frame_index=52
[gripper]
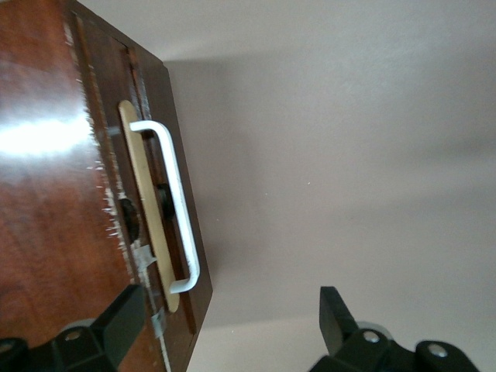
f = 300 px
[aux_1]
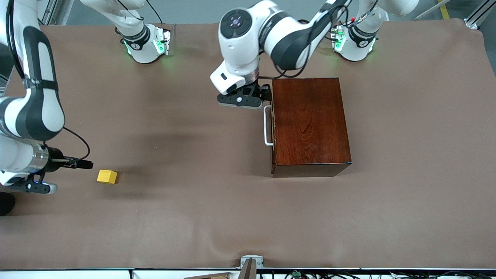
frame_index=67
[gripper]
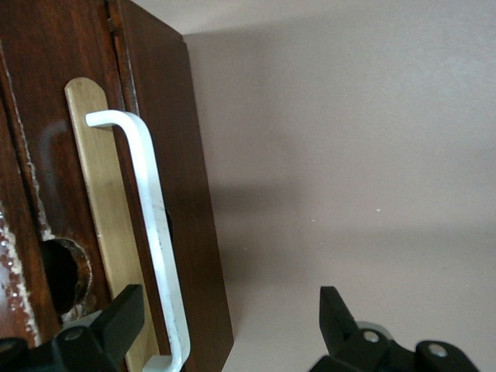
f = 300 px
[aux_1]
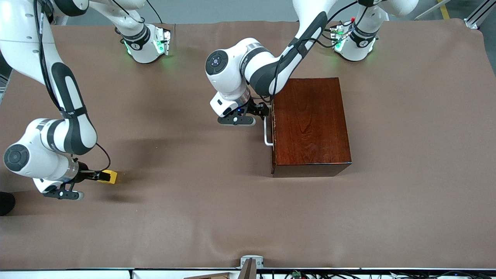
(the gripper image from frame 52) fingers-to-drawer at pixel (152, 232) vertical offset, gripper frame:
Up: 1.3 cm
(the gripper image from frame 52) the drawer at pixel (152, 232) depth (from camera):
27.1 cm
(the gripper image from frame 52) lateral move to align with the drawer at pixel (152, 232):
Left: 7.9 cm
